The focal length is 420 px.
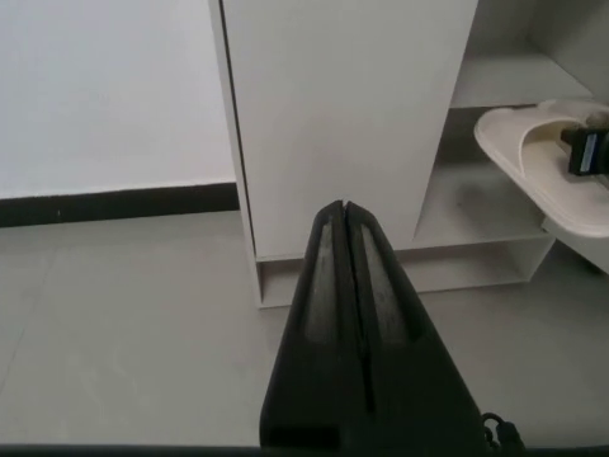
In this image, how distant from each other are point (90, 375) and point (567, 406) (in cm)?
65.0

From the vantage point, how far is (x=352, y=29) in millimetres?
348

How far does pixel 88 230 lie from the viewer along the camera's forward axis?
0.712 meters

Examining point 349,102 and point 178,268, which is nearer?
point 349,102

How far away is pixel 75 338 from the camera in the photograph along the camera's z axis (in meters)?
0.600

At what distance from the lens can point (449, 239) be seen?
1.858 feet

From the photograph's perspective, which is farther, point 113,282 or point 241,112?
point 113,282

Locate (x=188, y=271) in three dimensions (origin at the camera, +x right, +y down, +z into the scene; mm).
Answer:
(-187, 68, 668)

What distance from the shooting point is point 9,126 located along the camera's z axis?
61.2cm

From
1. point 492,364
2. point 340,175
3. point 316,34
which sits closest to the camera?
point 316,34

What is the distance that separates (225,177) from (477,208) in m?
0.410

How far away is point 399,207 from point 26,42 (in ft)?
1.733

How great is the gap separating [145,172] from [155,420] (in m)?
0.383

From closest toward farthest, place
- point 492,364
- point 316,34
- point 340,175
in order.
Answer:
point 316,34 → point 340,175 → point 492,364

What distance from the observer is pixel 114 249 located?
69.2 cm

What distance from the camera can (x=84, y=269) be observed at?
670 millimetres

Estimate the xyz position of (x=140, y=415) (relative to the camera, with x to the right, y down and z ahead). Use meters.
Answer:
(-0.212, 0.242, 0.530)

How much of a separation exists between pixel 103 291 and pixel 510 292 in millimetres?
645

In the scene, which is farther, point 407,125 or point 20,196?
point 20,196

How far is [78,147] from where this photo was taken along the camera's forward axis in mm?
645

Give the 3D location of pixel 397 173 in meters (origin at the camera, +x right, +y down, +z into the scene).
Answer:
(0.105, -0.062, 0.465)

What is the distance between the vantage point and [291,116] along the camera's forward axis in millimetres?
396

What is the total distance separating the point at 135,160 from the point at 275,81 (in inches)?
15.38
